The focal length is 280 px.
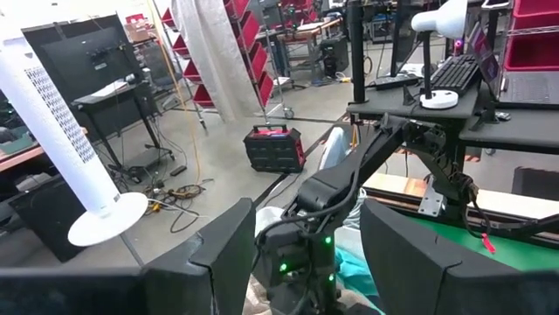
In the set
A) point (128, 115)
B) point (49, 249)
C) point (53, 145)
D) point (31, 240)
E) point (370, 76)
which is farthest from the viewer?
point (370, 76)

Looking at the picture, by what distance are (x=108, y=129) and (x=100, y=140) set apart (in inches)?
7.36

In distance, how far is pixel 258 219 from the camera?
0.625m

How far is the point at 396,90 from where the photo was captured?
1.256 metres

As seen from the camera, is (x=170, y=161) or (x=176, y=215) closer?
(x=176, y=215)

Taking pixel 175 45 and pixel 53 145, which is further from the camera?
pixel 175 45

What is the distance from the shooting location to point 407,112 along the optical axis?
3.539 ft

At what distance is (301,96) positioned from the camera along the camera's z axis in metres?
4.518

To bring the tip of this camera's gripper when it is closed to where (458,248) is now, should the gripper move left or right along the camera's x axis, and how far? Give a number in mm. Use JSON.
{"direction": "right", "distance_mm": 32}

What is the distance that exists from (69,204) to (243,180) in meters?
1.438

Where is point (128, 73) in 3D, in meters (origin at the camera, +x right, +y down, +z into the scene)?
(-1.641, -0.924, 3.011)

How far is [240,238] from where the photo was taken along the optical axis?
0.256 feet

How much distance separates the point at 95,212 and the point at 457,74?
70.92 inches

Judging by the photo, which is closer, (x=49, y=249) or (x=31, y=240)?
(x=49, y=249)

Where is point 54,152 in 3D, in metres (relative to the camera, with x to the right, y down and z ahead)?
(-1.009, -0.034, 1.242)

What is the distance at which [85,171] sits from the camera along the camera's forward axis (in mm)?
1318

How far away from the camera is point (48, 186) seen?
212.8cm

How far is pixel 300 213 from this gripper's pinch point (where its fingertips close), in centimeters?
31.6

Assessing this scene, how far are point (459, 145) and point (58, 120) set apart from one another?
1640mm

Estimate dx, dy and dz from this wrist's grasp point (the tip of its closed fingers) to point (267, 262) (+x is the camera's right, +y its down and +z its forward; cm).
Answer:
(-2.9, 11.6, 26.4)

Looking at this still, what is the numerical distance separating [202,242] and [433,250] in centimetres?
5.4

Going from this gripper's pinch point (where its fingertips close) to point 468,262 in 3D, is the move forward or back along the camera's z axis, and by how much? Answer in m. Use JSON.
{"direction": "back", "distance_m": 0.050}

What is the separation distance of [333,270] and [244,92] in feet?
10.391

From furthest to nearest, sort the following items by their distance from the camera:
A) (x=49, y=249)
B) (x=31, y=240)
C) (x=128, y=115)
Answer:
(x=128, y=115)
(x=31, y=240)
(x=49, y=249)

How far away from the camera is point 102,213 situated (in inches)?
56.19

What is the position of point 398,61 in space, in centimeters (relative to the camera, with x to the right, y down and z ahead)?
(48.9, -41.3, 118.0)

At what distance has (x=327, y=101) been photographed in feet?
13.461
